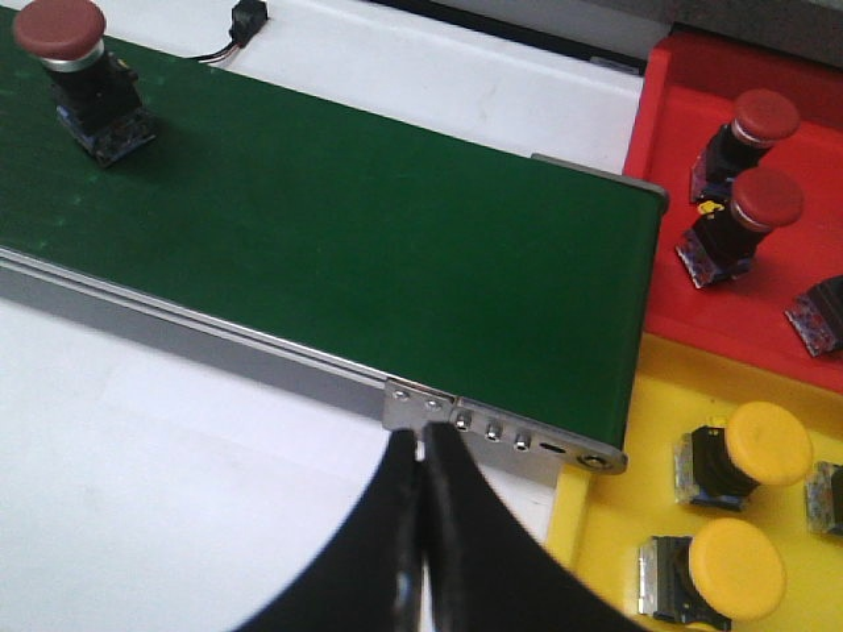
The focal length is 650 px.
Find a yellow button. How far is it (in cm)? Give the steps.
Pixel: (735, 565)
Edge pixels: (706, 600), (767, 539)
Span in pixels = √((767 - 706)² + (600 - 539)²) = 86 px
Real span ≈ 3.6 cm
Distance = focal length · real span / span in pixels = 650 · 3.6 / 86 = 27.2 cm
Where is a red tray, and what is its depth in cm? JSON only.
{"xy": [733, 319], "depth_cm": 39.8}
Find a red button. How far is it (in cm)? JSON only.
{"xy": [765, 194], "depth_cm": 34.9}
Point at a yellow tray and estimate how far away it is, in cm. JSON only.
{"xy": [689, 387], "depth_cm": 37.4}
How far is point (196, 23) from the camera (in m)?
0.499
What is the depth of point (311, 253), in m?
0.325
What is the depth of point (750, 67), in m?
0.462
